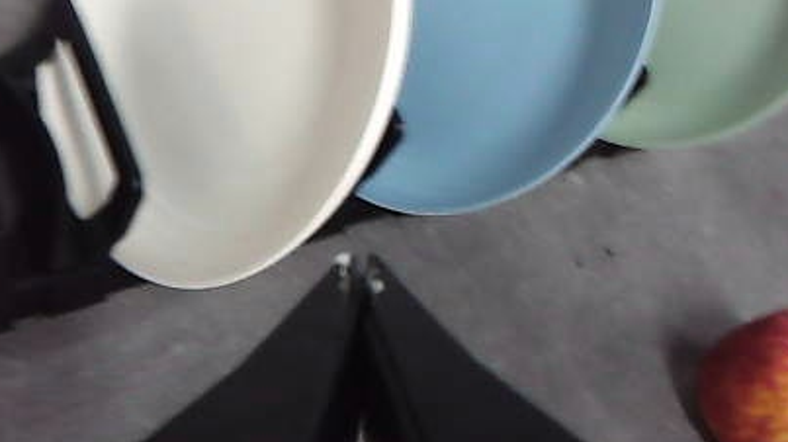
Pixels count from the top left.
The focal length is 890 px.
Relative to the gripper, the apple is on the right.
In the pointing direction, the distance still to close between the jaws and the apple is 21.5 cm.
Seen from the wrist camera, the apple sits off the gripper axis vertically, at 18.4 cm down.
